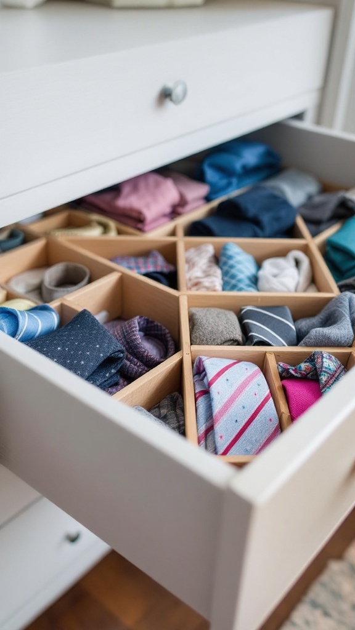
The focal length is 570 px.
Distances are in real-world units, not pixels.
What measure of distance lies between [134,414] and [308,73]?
92cm

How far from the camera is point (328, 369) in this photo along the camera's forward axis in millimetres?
634

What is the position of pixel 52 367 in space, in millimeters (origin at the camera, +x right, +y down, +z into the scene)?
(-102, 43, 462)

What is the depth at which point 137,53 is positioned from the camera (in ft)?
2.43

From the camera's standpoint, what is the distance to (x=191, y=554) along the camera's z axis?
435 millimetres

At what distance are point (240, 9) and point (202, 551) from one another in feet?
3.24

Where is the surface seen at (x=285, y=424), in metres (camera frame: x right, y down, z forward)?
(0.11, 0.11, 0.59)

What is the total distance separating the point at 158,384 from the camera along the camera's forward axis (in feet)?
2.16

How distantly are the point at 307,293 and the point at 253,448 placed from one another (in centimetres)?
29

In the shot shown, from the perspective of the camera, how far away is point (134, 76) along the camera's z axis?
75 centimetres

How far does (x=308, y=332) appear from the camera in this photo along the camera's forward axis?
0.75 metres

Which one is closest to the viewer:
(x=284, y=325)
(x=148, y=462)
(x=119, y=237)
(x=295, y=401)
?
(x=148, y=462)

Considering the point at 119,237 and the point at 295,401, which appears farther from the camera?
the point at 119,237

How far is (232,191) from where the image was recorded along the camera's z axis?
1.09m

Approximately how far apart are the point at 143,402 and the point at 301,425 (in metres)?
0.29

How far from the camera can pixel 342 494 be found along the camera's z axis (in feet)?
1.68

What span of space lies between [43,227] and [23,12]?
0.35 m

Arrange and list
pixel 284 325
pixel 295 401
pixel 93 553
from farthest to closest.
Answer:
pixel 93 553, pixel 284 325, pixel 295 401

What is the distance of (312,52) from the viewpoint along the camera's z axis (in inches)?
42.6

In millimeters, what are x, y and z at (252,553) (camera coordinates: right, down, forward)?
(51, 161, 383)

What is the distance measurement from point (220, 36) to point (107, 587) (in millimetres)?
970

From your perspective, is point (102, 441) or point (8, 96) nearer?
point (102, 441)

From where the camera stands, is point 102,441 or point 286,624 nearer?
point 102,441
